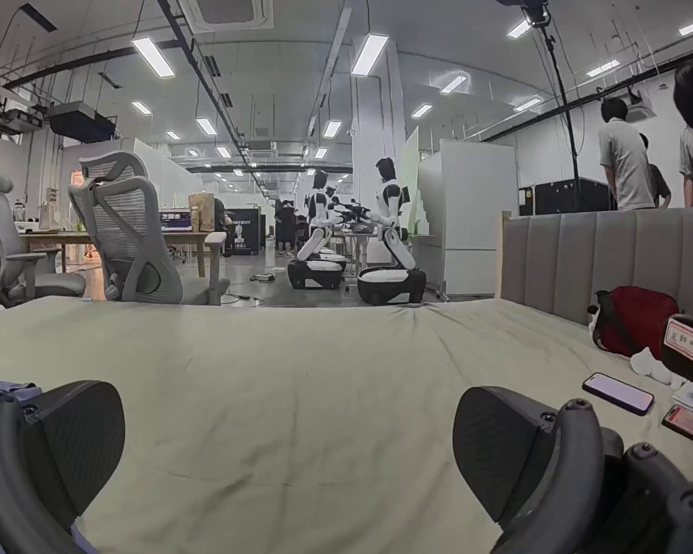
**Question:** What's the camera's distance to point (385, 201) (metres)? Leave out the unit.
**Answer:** 3.00

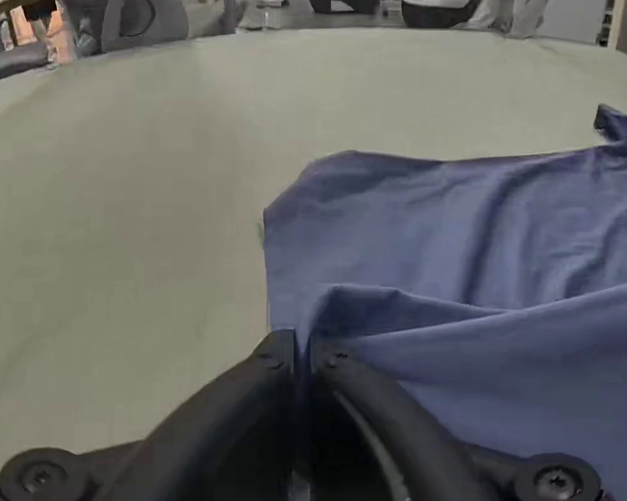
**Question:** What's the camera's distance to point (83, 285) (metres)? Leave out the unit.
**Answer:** 0.25

